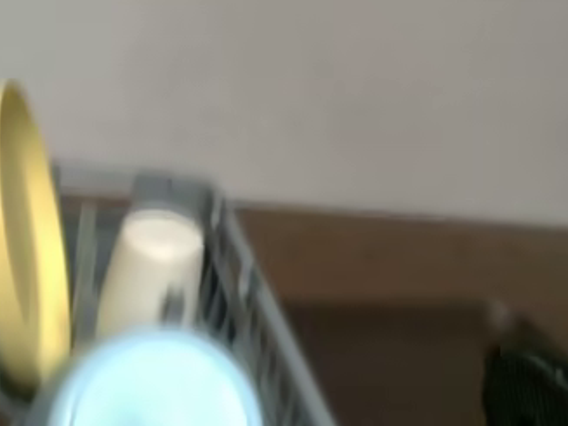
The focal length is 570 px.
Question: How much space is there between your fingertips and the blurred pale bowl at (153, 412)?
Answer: 6.6 inches

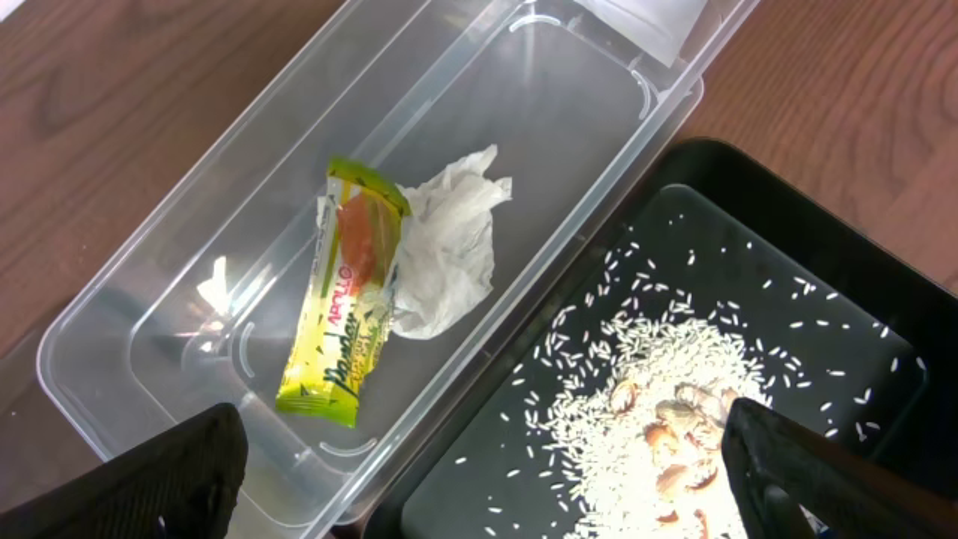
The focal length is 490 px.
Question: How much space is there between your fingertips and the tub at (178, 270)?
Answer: 7.3 inches

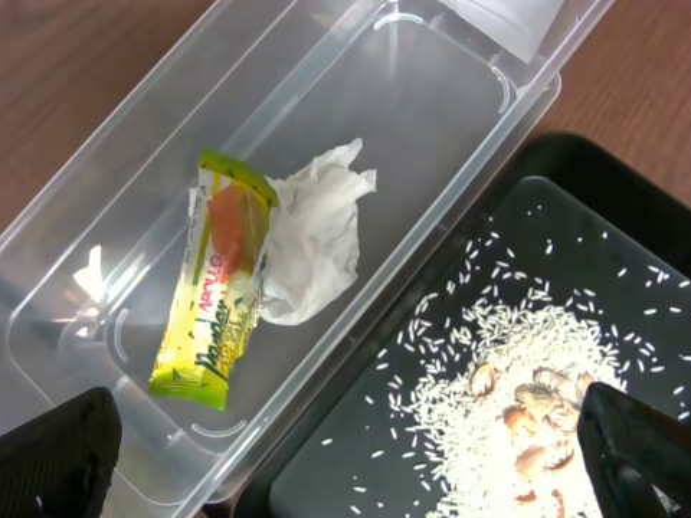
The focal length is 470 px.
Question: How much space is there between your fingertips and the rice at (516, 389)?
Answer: 7.5 inches

